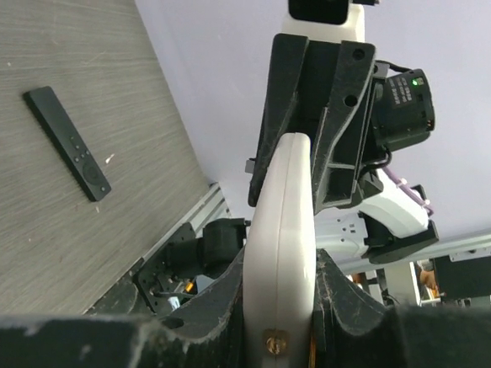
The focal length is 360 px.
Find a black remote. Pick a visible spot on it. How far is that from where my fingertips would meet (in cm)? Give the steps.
Where the fingertips would meet: pixel (284, 248), depth ≈ 14.9 cm
Black remote: pixel (40, 98), depth ≈ 43.0 cm
Ahead = object depth - fingertip depth = 43.0 - 14.9 = 28.1 cm
Right of the fingertips ≈ -29.7 cm
Down from the fingertips ≈ -14.3 cm
Total distance = sqrt(ahead^2 + right^2 + down^2) = sqrt(28.1^2 + (-29.7)^2 + (-14.3)^2) = 43.3 cm
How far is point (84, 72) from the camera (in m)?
0.532
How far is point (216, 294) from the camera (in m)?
0.088
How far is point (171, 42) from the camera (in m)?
0.771
